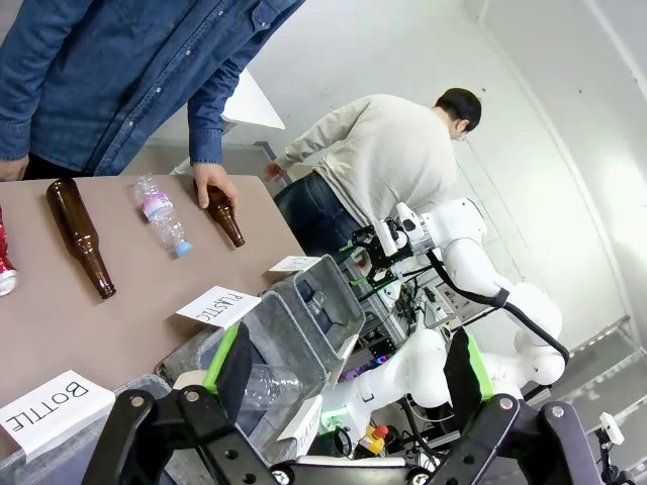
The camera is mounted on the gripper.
> Estimate the distance between the camera and the surface at (521, 161). Measure in m. Roughly is fine. Return JSON.
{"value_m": 3.0}
> At what distance from the camera does the surface at (597, 277) appear? Measure in m. Roughly is fine. Return JSON.
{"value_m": 2.9}
> What is the distance between the surface at (595, 346) and the surface at (597, 277), measured point to point? Measure in m. Roughly is fine. Return JSON.
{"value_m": 0.7}
> Is the surface at (624, 157) set back farther from the camera than the surface at (595, 346)? Return JSON.
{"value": false}
> Of the two, the surface at (525, 259) and the surface at (584, 72), which one is farther back? Return JSON.
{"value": "surface at (525, 259)"}
> Distance, the surface at (624, 157) to the surface at (584, 72)? Measure in m. Roughly is fine. Return JSON.
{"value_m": 0.7}
> From where this photo was taken, how far away is the surface at (491, 187)? Measure in m. Roughly is fine. Return JSON.
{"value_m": 3.2}
> Can you estimate how far the surface at (525, 259) is from the surface at (491, 187)? Measure in m. Roughly is fine. Return JSON.
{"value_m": 0.8}
